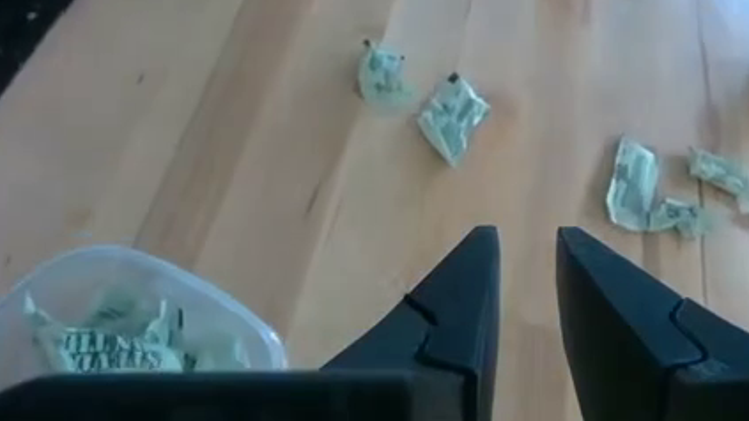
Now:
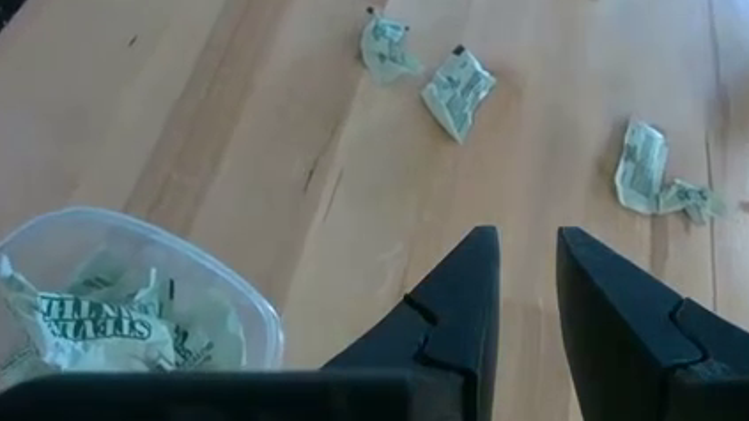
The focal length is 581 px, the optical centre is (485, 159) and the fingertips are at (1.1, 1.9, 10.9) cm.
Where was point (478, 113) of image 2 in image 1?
[472, 138]
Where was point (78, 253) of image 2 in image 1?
[93, 288]
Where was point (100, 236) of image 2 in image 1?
[112, 270]
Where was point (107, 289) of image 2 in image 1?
[120, 320]
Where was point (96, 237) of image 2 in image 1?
[108, 272]
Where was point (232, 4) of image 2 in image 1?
[235, 40]
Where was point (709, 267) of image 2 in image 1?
[700, 282]
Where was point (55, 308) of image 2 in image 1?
[73, 342]
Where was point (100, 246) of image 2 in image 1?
[112, 280]
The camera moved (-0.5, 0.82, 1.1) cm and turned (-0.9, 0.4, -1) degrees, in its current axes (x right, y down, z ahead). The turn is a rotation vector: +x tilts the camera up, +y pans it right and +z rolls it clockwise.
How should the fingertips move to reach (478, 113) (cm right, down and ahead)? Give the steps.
Match in image 1: (472, 138)
Lens distortion: small
Without the rotation = (472, 138) rotated by (0.9, -0.4, 1) degrees = (468, 129)
Shift in y = 129 - 113 = 16 px
Pixels from centre = 129 - 159 = -30 px
Depth = (focal length * move down - pixels from centre * move ahead) / shift = (581 * 0.82 - (-30) * 1.1) / 16 = (476.42 - (-33)) / 16 = 509.42 / 16 = 31.8 cm
Right of the camera = (x - centre x) * depth / focal length = (478 - 485) * 31.8 / 581 = -0.4 cm
Down from the camera = (y - centre y) * depth / focal length = (113 - 159) * 31.8 / 581 = -2.5 cm
Offset = (right, down, depth) - fingertips = (-0.4, -2.5, 31.8) - (1.1, 1.9, 10.9) = (-1.5, -4.4, 20.9) cm
Between the fingers? no
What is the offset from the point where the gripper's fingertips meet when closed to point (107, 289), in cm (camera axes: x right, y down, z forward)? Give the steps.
Match in image 1: (120, 320)
Lens distortion: small, but the shift is too small to rely on once the turn is undone
Estimated depth ≈ 18.0 cm
Right of the camera ≈ -11.9 cm
Down from the camera ≈ 4.1 cm
Offset = (right, down, depth) - fingertips = (-11.9, 4.1, 18.0) - (1.1, 1.9, 10.9) = (-13.0, 2.2, 7.1) cm
Between the fingers? no
